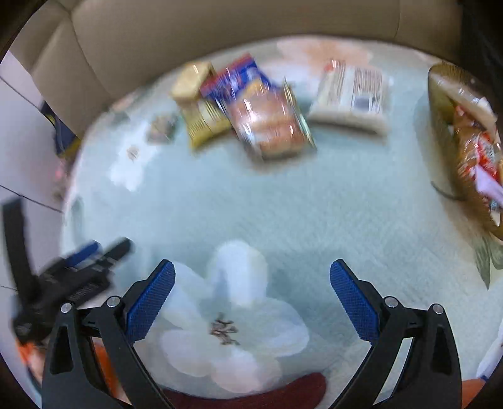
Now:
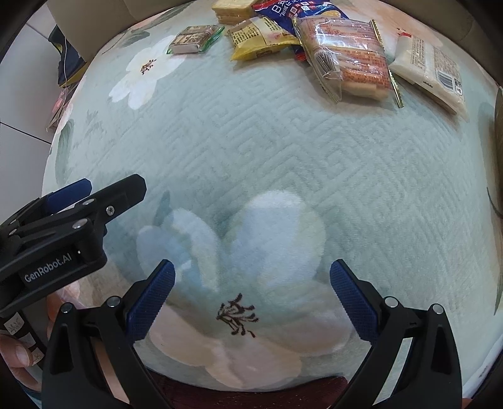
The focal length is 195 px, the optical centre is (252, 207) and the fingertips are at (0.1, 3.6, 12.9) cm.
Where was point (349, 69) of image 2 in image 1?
[264, 141]
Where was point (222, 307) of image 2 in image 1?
[211, 325]
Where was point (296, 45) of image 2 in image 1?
[231, 127]
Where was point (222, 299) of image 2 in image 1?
[210, 319]
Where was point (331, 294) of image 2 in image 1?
[282, 306]
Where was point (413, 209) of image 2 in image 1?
[339, 231]
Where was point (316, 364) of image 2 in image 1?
[291, 363]
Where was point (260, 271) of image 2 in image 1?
[231, 295]
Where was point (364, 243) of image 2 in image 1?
[297, 266]
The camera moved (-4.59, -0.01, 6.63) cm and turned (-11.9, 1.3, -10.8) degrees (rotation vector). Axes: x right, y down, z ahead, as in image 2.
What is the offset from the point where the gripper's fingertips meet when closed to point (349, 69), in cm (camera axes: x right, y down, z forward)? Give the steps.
In image 1: (264, 141)
Lens distortion: too large to triangulate
Depth by eye ≈ 10.0 cm
Right of the camera ≈ 7.0 cm
Down from the camera ≈ -9.9 cm
From the fingertips = (right, down, depth) − fingertips = (7.0, -9.9, 10.0) − (0.1, 3.6, 12.9) = (6.9, -13.5, -2.9) cm
Between the fingers? no
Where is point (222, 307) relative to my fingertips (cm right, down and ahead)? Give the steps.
In image 1: (211, 325)
Lens distortion: too large to triangulate
Depth by eye ≈ 13.7 cm
Right of the camera ≈ -2.4 cm
Down from the camera ≈ 7.9 cm
From the fingertips = (right, down, depth) − fingertips = (-2.4, 7.9, 13.7) − (0.1, 3.6, 12.9) = (-2.5, 4.3, 0.8) cm
Between the fingers? no
